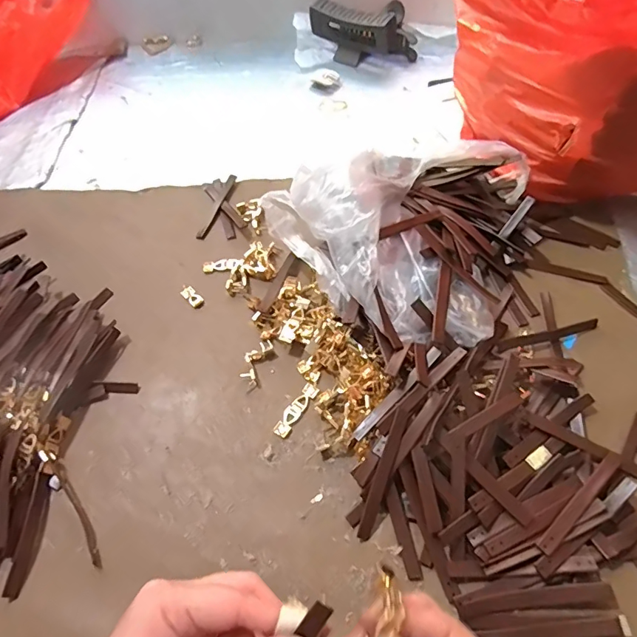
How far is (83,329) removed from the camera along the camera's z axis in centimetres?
42.9

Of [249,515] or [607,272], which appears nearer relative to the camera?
[249,515]

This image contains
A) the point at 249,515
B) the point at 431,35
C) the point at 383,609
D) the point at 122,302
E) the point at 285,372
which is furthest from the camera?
the point at 431,35

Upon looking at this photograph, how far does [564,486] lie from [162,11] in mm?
805

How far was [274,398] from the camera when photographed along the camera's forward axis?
397 millimetres

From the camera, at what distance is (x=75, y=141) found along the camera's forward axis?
61.4 centimetres

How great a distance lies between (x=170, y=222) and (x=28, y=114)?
0.336 m

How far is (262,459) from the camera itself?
1.209 ft

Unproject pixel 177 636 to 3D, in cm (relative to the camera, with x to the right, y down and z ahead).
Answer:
(-6.6, 15.0, 21.8)

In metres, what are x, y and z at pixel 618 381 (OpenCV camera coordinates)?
(0.250, 0.053, 0.385)

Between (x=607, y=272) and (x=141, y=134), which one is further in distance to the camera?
(x=141, y=134)

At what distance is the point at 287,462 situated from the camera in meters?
0.367

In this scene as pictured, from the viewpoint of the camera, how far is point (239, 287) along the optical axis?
45.8 cm

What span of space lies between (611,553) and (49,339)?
467mm

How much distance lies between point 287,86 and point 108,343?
440 mm

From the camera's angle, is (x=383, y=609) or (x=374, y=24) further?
(x=374, y=24)

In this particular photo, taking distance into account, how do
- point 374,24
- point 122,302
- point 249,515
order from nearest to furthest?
point 249,515
point 122,302
point 374,24

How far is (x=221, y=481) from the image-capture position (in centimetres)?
36.2

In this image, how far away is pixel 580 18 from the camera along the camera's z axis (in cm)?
36.8

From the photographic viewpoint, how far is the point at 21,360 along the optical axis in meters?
0.392

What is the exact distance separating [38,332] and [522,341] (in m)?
0.425

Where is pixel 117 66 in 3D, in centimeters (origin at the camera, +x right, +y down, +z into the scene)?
(-30.7, -38.4, 70.5)

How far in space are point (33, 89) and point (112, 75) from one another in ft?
0.369
